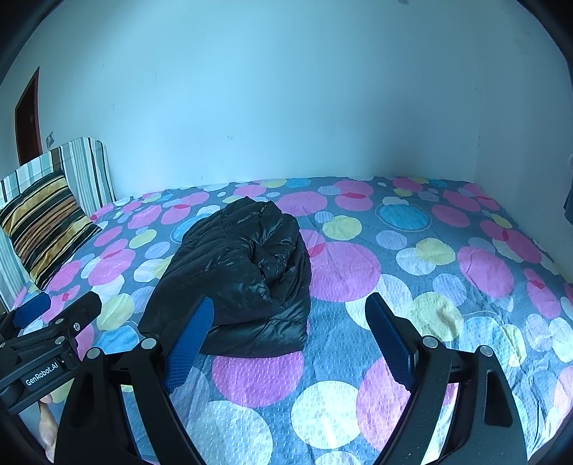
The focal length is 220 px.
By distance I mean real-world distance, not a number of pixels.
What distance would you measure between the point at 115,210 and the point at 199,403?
1023 millimetres

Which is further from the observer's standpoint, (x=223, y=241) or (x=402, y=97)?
(x=402, y=97)

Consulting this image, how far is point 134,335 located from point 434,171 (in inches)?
44.60

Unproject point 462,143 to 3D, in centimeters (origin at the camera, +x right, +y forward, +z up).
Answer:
(78.5, 69.4, 41.0)

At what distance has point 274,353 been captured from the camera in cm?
25.4

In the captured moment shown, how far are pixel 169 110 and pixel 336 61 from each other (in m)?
0.715

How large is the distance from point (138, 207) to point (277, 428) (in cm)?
98.5

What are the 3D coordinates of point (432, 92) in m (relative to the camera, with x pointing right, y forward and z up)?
(0.590, 0.617, 0.580)

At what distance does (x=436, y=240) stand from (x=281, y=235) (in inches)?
15.13

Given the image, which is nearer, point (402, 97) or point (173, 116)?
point (402, 97)

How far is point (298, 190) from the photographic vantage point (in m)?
0.751

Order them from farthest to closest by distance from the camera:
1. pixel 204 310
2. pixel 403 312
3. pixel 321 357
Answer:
pixel 403 312, pixel 321 357, pixel 204 310

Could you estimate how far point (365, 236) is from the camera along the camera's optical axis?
496 millimetres

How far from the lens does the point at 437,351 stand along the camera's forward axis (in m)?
0.059

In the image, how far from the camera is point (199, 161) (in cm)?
87.8

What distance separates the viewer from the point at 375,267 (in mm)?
402

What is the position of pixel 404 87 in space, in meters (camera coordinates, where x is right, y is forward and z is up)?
(0.460, 0.635, 0.575)

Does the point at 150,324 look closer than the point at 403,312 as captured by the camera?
Yes

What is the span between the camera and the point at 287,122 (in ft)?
2.530

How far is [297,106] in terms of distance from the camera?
0.737 metres

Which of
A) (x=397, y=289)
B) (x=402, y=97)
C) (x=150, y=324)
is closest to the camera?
(x=150, y=324)

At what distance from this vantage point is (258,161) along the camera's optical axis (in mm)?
860

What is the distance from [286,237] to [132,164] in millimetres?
1031
